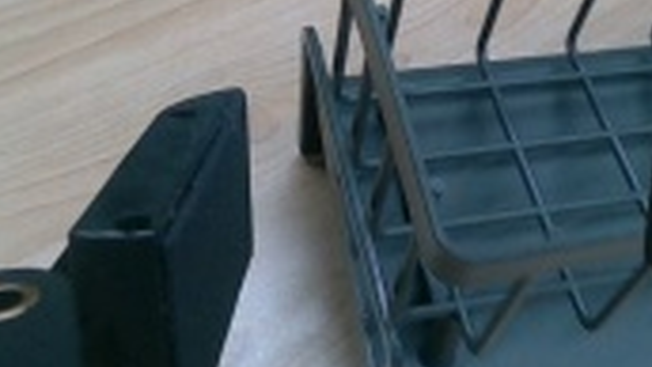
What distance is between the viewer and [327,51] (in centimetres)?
27.7

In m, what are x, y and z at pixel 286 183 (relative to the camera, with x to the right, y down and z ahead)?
(-0.012, 0.000, 0.249)

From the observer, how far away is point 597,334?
0.216m

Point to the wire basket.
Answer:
(574,138)

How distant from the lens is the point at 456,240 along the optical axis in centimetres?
21.1

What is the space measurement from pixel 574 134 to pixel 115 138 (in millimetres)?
136

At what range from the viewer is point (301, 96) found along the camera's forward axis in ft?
0.810

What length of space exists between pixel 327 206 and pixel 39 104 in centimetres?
9.5

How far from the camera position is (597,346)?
214 mm

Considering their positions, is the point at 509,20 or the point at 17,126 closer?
the point at 17,126

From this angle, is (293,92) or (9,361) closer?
(9,361)

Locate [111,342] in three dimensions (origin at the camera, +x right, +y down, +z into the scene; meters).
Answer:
(-0.019, 0.014, 0.076)

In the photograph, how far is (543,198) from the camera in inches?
8.71

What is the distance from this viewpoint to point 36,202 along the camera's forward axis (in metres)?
0.239

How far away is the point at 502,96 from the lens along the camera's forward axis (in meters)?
0.237

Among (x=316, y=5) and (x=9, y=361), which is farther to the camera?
(x=316, y=5)

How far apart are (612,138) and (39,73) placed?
0.579ft

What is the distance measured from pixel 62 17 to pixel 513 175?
158 mm
